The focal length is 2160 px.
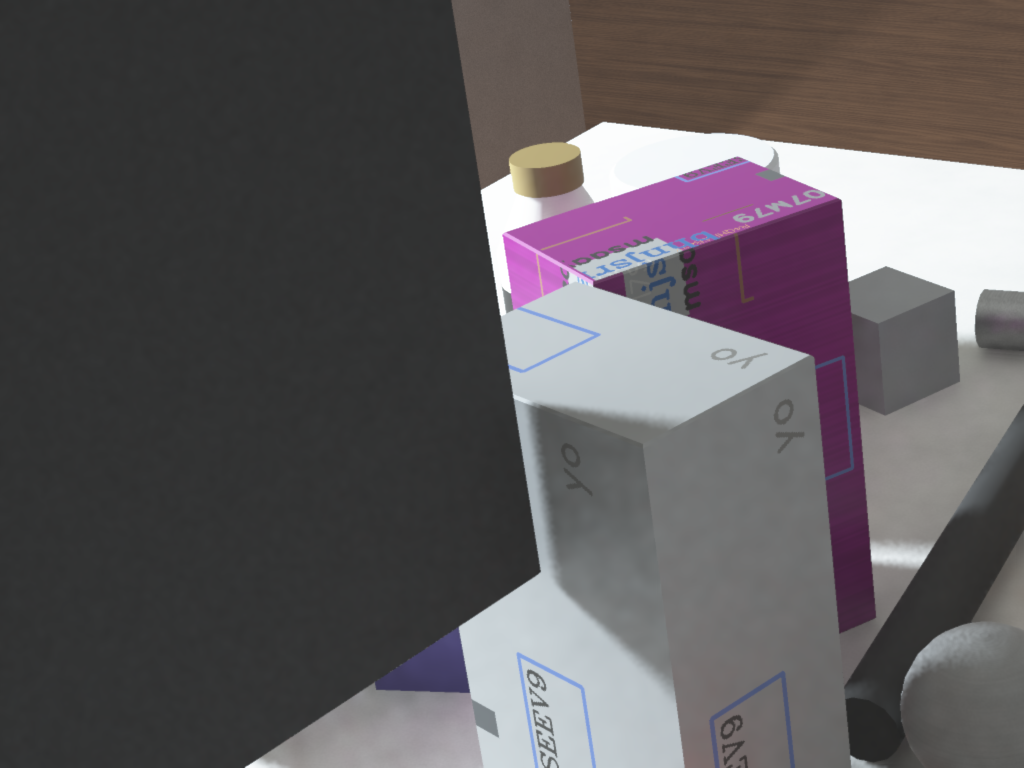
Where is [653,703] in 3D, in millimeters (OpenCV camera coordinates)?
(40, 90, 610)

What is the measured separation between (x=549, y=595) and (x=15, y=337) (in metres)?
0.207

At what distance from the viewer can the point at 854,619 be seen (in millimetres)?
780

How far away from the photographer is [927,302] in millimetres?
923

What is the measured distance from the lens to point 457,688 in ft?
2.558

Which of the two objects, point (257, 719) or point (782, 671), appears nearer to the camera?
point (257, 719)

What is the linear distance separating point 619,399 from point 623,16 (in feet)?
11.435

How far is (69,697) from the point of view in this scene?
511 millimetres

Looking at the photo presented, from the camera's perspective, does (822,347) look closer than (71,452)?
No

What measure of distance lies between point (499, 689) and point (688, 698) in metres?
0.089

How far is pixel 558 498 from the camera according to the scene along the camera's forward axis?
23.93 inches

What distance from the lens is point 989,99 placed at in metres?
3.307

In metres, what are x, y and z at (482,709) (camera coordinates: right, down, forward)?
(-0.009, 0.104, 0.688)

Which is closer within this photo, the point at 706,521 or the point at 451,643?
the point at 706,521

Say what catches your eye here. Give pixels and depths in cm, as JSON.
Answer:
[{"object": "cube", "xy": [902, 338], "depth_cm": 92.1}]

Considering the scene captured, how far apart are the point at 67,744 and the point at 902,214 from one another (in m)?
0.714

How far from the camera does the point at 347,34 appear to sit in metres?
0.531

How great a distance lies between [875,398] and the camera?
0.930 m
